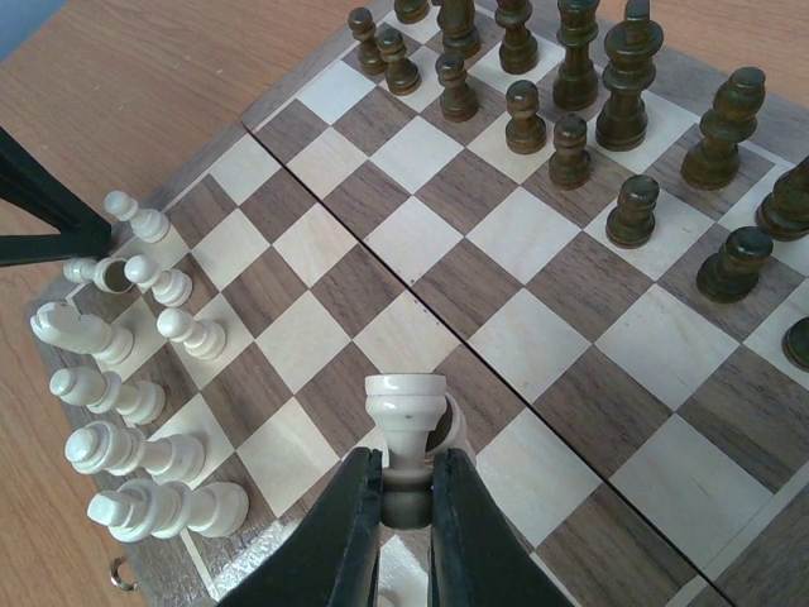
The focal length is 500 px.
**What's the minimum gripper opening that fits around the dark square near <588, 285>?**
3.0 centimeters

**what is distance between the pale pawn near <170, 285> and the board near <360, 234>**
8.5 centimeters

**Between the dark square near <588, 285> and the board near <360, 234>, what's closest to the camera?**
The dark square

